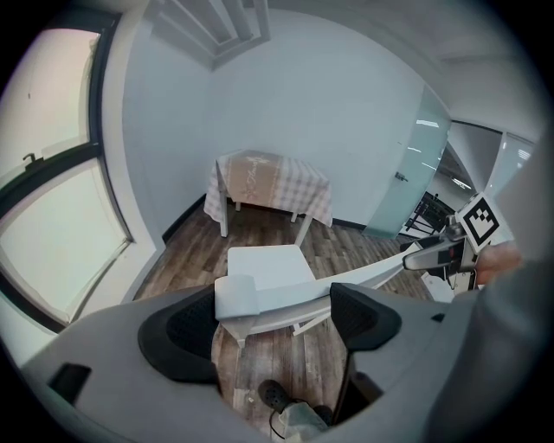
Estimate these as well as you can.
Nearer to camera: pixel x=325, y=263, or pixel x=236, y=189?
Pixel x=236, y=189

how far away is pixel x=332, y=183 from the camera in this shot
1.55 m

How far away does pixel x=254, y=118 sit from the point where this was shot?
1.14 m

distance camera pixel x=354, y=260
1.37 m

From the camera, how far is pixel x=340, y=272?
1.18 m

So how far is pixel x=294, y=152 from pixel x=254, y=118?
0.56 m

